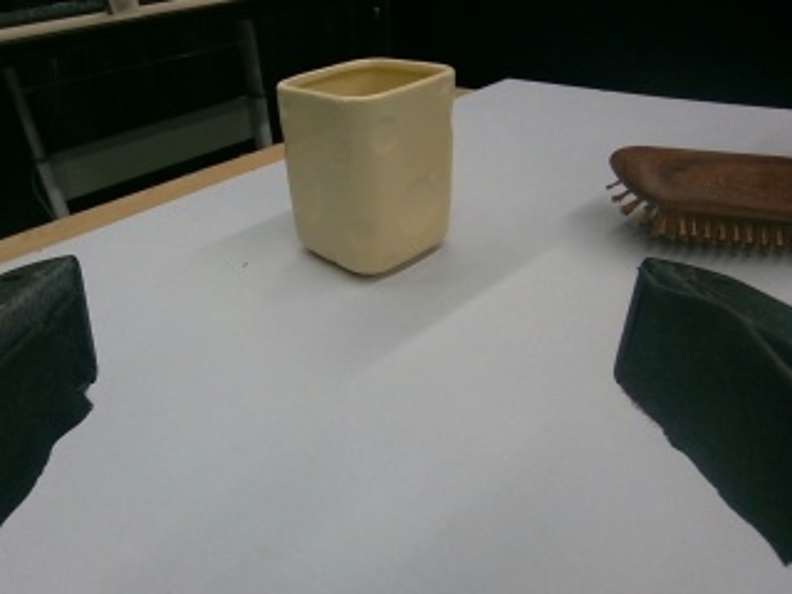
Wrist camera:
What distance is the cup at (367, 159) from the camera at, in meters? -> 0.282
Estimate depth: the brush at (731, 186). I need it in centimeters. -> 31.0
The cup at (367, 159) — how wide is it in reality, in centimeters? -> 9.7
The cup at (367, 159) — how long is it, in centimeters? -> 14.0
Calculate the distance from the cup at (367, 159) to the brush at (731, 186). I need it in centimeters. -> 21.6
